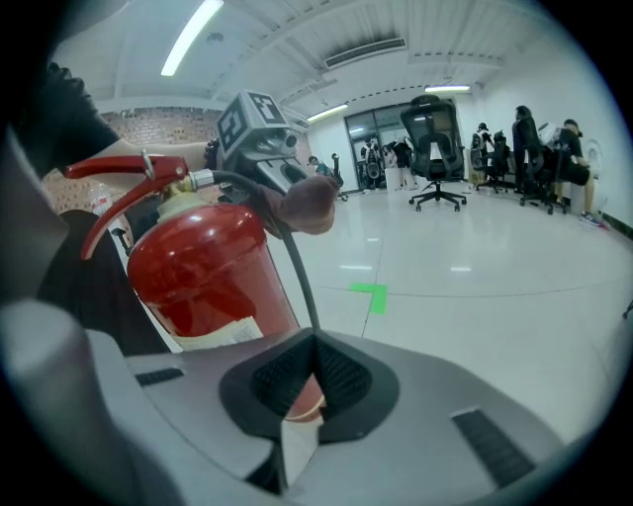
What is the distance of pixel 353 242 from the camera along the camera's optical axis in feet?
3.249

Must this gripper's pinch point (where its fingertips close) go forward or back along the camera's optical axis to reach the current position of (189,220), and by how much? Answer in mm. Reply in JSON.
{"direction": "back", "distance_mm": 26}

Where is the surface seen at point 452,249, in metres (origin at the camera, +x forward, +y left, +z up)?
(0.613, -0.708, 0.002)

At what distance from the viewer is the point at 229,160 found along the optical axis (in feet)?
0.524

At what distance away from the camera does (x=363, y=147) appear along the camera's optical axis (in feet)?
12.917

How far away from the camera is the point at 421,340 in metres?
0.306

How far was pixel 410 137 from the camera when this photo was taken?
111.9 centimetres

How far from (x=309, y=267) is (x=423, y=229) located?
83.7 centimetres

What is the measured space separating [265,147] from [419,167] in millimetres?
1647

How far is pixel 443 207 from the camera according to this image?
129.8cm

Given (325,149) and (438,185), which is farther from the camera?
(325,149)

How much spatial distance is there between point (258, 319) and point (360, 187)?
5187mm

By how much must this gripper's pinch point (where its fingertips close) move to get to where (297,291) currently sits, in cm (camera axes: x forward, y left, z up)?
(53.8, 7.5, -12.9)

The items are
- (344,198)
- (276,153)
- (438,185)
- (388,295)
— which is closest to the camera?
(276,153)

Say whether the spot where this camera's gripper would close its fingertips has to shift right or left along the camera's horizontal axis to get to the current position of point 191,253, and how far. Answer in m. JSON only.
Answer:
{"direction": "left", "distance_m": 0.068}

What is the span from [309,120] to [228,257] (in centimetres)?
524.2

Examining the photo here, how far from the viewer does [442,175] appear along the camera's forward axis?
3.468 feet

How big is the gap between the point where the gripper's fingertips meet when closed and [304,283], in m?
0.111

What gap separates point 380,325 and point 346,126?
5707mm

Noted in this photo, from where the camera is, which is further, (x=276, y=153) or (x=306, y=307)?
(x=306, y=307)

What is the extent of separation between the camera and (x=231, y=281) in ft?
0.305

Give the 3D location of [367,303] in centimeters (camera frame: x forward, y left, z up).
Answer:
(48.4, -17.9, -18.6)

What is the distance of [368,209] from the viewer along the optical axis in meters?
1.917

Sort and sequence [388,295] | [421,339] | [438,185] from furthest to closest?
[438,185] → [388,295] → [421,339]

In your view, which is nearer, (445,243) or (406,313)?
(406,313)

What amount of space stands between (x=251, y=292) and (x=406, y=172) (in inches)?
162.28

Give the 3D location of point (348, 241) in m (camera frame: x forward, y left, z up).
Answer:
(1.031, -0.231, 0.059)
